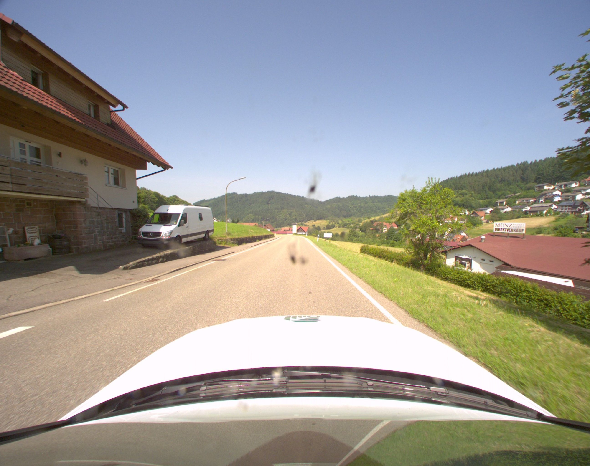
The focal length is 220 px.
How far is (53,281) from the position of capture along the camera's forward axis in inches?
251

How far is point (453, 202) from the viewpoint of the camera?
18.9m

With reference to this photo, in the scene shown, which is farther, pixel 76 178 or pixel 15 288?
pixel 76 178

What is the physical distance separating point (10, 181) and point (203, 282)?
714 cm

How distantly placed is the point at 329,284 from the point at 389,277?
186 centimetres

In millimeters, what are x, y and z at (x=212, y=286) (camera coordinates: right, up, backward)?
(-2480, -1533, -6298)

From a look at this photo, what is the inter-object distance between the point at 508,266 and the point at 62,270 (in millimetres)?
37541

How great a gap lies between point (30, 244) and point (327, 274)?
37.7 ft

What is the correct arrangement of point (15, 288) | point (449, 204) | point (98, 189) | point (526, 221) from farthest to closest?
1. point (526, 221)
2. point (449, 204)
3. point (98, 189)
4. point (15, 288)

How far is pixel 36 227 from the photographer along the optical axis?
29.7ft

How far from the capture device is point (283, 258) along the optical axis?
12.4 meters

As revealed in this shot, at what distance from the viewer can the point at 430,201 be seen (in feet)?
60.9

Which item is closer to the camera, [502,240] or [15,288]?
[15,288]

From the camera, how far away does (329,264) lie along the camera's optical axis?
10.1 meters

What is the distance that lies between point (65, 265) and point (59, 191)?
3094mm

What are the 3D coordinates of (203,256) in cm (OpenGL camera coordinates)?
(-593, -152, -1364)

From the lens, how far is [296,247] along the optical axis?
68.6ft

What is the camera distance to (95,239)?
36.1ft

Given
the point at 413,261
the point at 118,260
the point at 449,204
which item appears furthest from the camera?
the point at 413,261

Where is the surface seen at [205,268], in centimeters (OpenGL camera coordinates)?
(-416, -159, -980)

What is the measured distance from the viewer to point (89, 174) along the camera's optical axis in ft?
38.0

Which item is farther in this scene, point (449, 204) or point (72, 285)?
point (449, 204)

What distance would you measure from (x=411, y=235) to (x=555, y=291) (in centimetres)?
867
